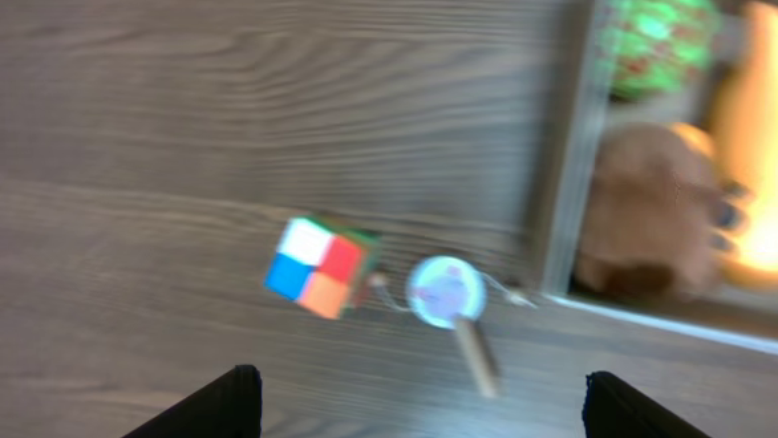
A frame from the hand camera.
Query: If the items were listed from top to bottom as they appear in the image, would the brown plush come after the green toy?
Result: Yes.
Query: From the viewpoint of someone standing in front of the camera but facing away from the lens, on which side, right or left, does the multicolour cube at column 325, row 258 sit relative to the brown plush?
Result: Left.
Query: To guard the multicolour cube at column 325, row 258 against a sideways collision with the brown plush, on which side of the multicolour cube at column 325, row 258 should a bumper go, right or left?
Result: Right.
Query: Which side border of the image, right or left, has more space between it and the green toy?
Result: Left.
